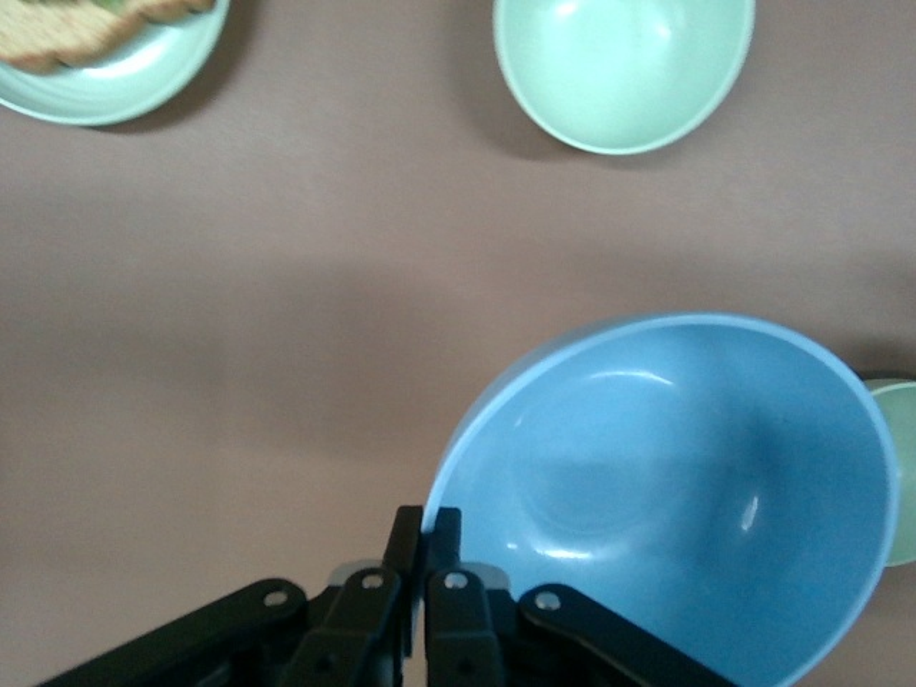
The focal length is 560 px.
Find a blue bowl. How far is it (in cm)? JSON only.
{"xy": [689, 468], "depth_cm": 19.4}
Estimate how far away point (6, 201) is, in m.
0.367
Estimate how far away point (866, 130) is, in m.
0.355
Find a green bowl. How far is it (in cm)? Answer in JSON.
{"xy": [619, 78], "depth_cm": 33.6}
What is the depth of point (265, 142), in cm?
35.7
